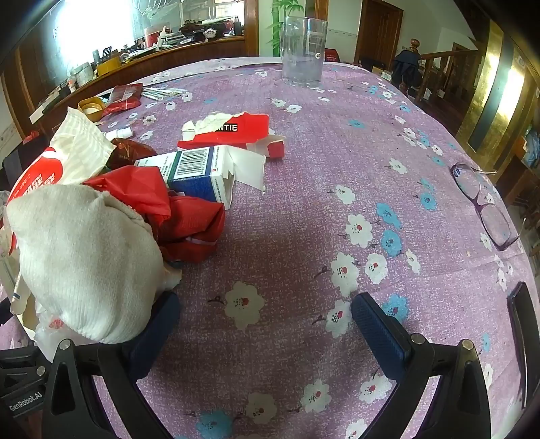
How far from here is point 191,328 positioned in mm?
103

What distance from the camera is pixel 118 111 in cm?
28.4

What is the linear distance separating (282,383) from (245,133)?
0.153 metres

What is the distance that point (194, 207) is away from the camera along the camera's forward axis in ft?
0.339

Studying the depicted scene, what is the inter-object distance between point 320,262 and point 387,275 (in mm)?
49

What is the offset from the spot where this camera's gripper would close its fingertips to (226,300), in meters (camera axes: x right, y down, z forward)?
(-0.024, 0.002, -0.016)

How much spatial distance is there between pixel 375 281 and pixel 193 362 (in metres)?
0.119

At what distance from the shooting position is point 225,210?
0.148 metres

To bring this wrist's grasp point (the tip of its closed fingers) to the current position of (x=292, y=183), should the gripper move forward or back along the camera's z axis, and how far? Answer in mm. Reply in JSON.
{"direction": "forward", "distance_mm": 35}

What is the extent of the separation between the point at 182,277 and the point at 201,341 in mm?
41

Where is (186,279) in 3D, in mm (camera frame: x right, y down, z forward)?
(-49, 28, 119)

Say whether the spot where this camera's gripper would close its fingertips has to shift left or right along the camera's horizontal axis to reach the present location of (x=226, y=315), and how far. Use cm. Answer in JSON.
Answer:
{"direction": "left", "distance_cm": 2.3}

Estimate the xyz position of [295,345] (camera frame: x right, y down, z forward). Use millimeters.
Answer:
(16, 60, 99)

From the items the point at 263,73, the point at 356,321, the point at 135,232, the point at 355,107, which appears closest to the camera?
the point at 135,232

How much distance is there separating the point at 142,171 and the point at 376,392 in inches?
7.07

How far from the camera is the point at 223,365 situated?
0.304ft

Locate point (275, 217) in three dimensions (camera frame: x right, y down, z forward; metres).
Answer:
(0.006, -0.011, 0.145)

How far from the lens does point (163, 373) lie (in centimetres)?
8.7

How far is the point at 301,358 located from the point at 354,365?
3.2 centimetres

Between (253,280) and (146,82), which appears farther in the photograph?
(146,82)

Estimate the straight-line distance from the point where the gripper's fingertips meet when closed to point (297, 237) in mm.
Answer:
40

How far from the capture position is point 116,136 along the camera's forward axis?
0.662ft

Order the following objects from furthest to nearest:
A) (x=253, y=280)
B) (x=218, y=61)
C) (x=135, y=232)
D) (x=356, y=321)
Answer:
1. (x=218, y=61)
2. (x=253, y=280)
3. (x=356, y=321)
4. (x=135, y=232)

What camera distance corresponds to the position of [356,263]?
125 millimetres

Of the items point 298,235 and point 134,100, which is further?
point 134,100

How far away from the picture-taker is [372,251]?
13.0 cm

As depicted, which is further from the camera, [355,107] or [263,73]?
[263,73]
